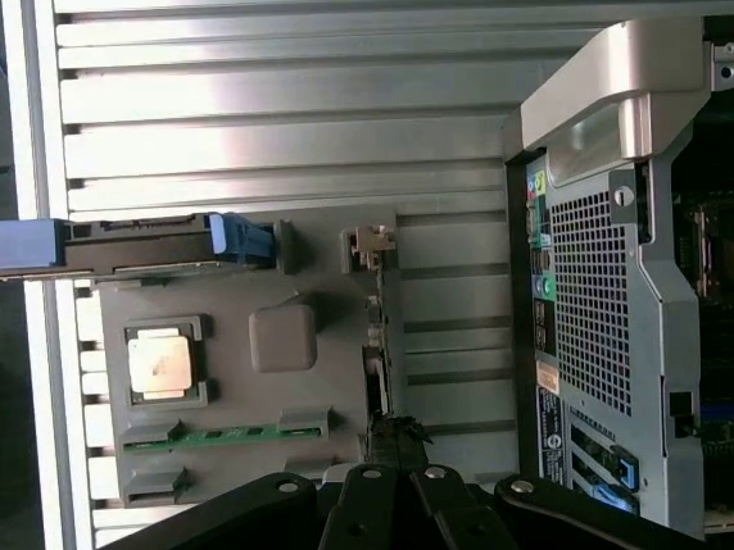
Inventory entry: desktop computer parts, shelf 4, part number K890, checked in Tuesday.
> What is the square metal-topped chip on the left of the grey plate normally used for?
It looks like a computer processor, which carries out a computer's instructions.
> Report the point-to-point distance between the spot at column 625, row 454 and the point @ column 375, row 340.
6 inches.
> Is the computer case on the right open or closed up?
It is open, with some of its inside parts showing.
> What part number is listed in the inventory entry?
K890
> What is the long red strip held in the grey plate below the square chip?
The strip is green, not red, and it looks like a computer memory module.
